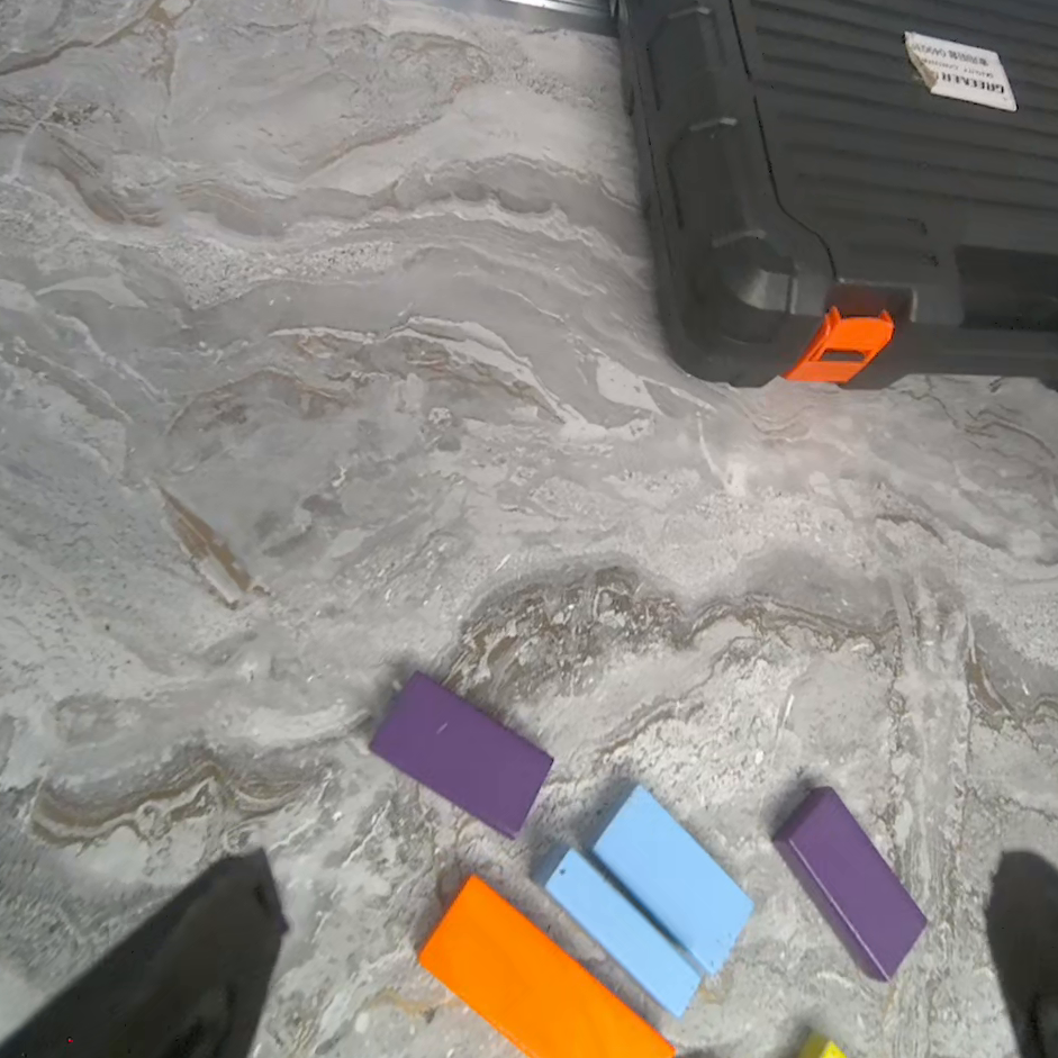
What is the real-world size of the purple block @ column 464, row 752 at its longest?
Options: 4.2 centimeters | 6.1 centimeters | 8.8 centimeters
6.1 centimeters
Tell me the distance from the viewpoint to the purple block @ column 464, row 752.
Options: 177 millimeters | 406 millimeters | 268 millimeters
268 millimeters
